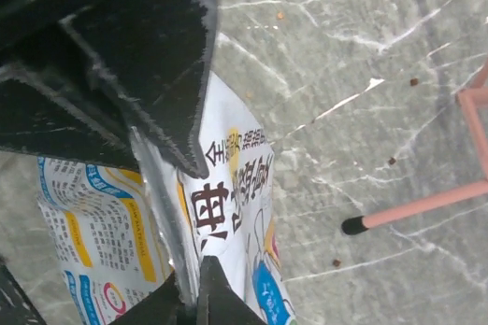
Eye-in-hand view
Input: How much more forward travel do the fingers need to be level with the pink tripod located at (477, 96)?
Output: ~296 millimetres
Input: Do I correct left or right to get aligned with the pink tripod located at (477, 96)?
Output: right
